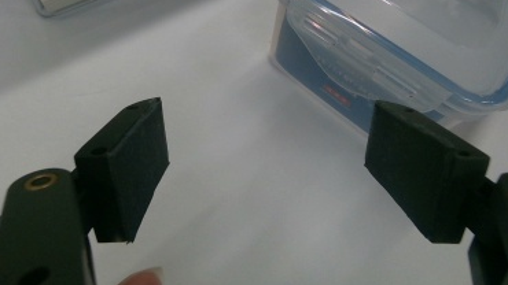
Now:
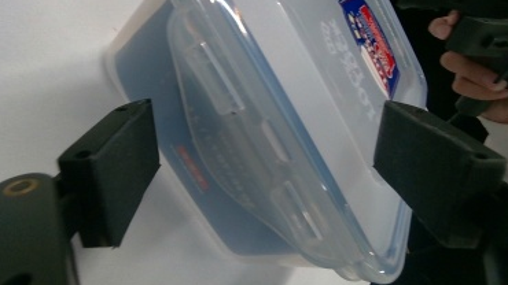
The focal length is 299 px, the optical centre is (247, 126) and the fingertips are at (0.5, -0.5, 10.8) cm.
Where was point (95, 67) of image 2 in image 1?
[267, 66]
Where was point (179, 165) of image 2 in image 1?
[328, 97]
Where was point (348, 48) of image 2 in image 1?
out of view
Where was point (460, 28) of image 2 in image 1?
out of view
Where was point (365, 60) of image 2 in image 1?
out of view
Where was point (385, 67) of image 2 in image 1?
out of view
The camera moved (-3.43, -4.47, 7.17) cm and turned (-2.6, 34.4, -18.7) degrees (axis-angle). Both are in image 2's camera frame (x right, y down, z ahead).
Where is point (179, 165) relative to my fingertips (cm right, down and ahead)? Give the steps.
Match in image 1: (328, 97)
Lens distortion: small
With the camera's turn undone = (328, 97) rotated by (2.6, -34.4, 18.7) degrees = (154, 80)
Disparity in y = 80 - 165 = -85 px
Pixels from centre = 80 - 126 = -46 px
Depth = (focal length * move down - pixels from centre * move ahead) / disparity = (299 * (-4.47) - (-46) * 7.17) / (-85) = (-1336.53 - (-329.82)) / (-85) = -1006.71 / (-85) = 11.8 cm
Right of the camera = (x - centre x) * depth / focal length = (179 - 247) * 11.8 / 299 = -2.7 cm
Down from the camera = (y - centre y) * depth / focal length = (165 - 126) * 11.8 / 299 = 1.5 cm
From the fingertips = (right, down, depth) - fingertips = (-2.7, 1.5, 11.8) - (0.5, -0.5, 10.8) = (-3.2, 2.0, 1.0) cm
Between the fingers? no
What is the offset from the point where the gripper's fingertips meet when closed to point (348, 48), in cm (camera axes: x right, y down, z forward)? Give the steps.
Match in image 1: out of view, so can't triangulate
Depth ~ 11.6 cm
Right of the camera = (x - centre x) * depth / focal length = (348 - 247) * 11.6 / 299 = 3.9 cm
Down from the camera = (y - centre y) * depth / focal length = (48 - 126) * 11.6 / 299 = -3.0 cm
From the fingertips = (right, down, depth) - fingertips = (3.9, -3.0, 11.6) - (0.5, -0.5, 10.8) = (3.4, -2.5, 0.8) cm
Between the fingers? no
